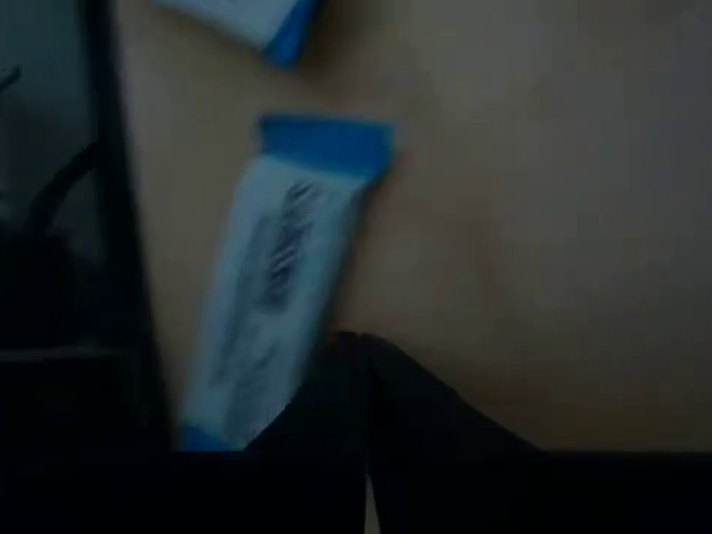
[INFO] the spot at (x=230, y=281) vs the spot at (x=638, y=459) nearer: The spot at (x=638, y=459).
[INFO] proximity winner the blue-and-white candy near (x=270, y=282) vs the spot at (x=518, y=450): The spot at (x=518, y=450).
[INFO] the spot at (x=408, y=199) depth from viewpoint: 0.105 metres.
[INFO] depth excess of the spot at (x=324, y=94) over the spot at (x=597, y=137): 0.030 metres.
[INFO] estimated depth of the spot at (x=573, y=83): 0.093 metres.
